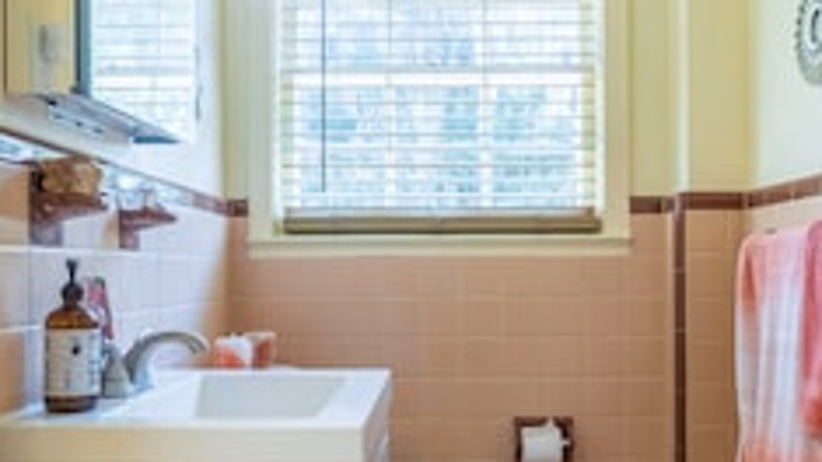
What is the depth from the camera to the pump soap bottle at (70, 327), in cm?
107.9
